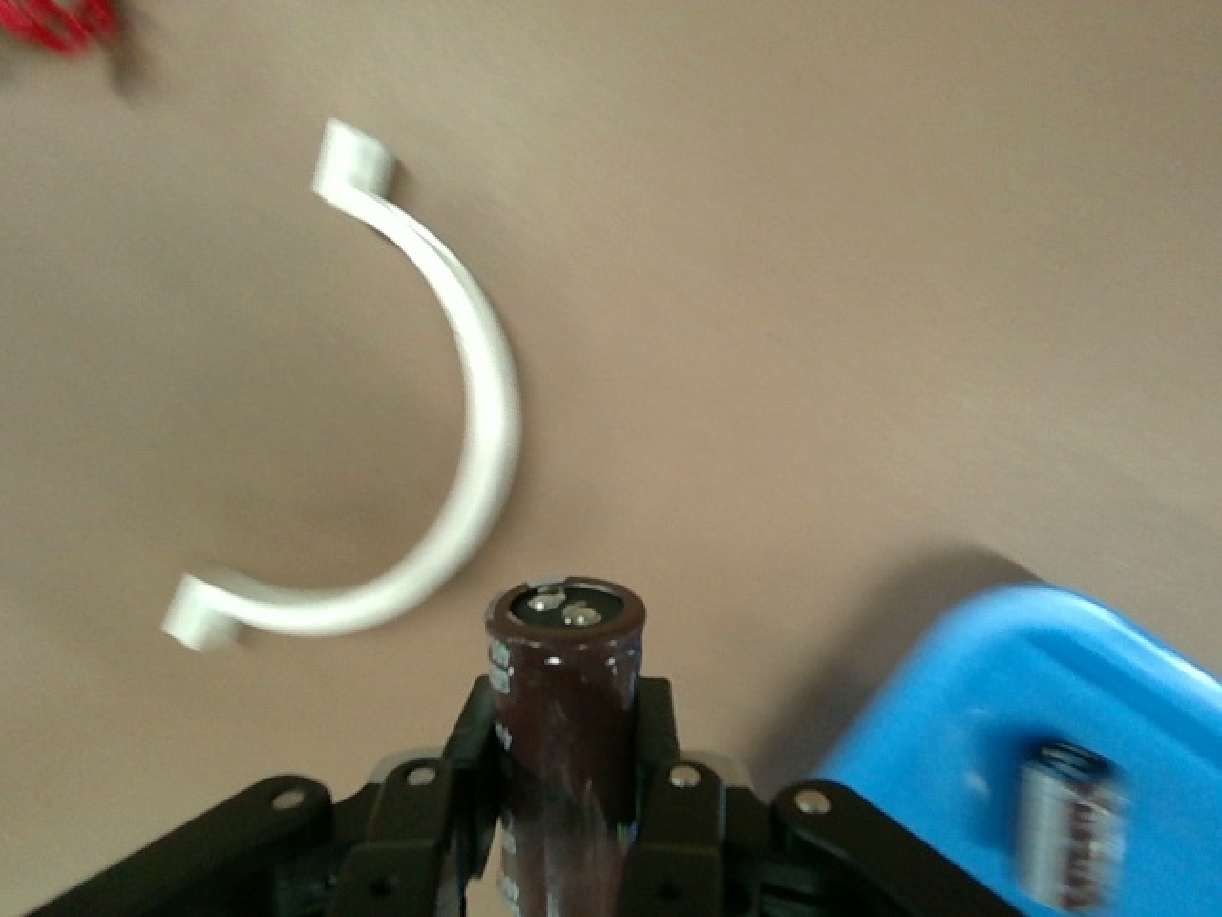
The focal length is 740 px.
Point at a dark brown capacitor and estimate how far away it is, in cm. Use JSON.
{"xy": [568, 686], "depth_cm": 12.5}
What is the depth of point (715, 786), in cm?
11.6
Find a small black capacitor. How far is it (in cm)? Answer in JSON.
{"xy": [1070, 820], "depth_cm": 23.6}
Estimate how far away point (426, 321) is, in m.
0.274
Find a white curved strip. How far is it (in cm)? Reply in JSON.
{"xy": [493, 425], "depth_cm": 25.3}
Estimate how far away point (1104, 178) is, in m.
0.239
